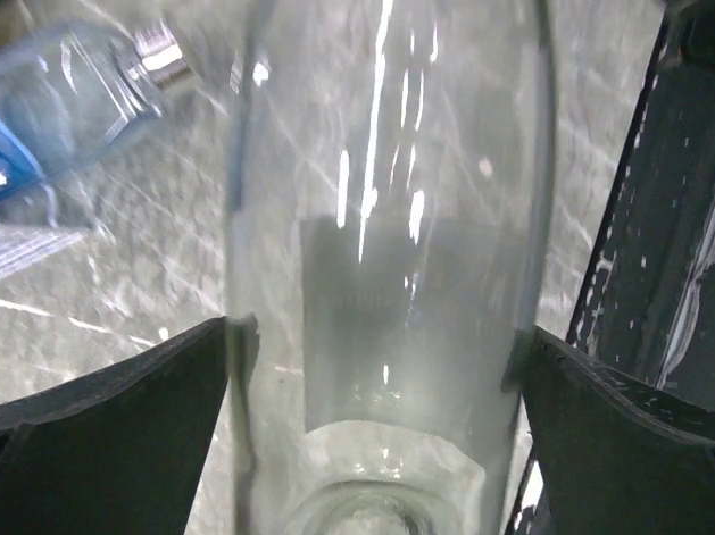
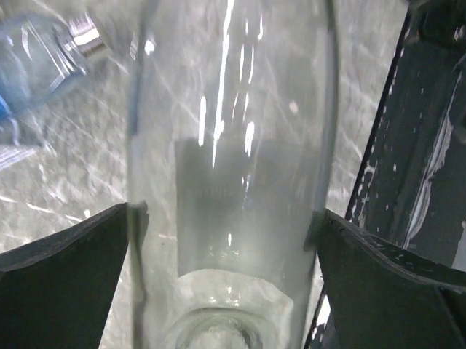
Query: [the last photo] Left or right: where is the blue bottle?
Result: left
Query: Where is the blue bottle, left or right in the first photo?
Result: left
